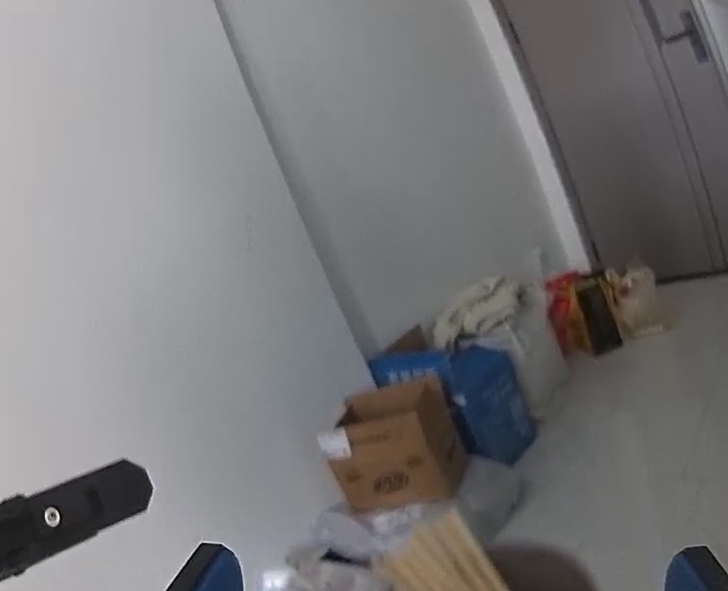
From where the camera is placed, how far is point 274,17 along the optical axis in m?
1.576

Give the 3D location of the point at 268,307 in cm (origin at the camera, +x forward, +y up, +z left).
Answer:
(136.5, -2.6, 22.0)

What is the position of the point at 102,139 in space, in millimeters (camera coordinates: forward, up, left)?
(1140, 339, 554)

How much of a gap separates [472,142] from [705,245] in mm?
1079

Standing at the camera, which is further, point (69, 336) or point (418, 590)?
point (69, 336)

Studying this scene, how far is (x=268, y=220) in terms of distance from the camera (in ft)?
4.638

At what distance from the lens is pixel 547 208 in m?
2.534

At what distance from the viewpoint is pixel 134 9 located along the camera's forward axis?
48.37 inches

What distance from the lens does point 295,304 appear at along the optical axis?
4.652 feet

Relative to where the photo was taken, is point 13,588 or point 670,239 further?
point 670,239

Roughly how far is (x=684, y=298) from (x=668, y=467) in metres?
1.129

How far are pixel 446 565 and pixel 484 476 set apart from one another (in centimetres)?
109.5

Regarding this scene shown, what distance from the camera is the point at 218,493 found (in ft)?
3.830

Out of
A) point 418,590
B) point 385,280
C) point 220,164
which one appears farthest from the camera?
point 385,280

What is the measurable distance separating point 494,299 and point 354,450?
56.7 cm

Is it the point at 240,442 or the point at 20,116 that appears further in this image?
the point at 240,442

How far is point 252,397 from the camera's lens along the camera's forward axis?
4.206 feet

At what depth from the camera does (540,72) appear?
241.2 cm

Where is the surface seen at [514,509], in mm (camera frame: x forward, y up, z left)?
(1282, -495, -346)

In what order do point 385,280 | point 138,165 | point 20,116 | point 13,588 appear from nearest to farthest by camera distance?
point 13,588 < point 20,116 < point 138,165 < point 385,280

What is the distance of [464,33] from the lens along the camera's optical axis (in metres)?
2.322

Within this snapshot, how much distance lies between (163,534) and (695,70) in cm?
235.8

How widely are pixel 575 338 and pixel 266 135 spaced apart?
1228 millimetres
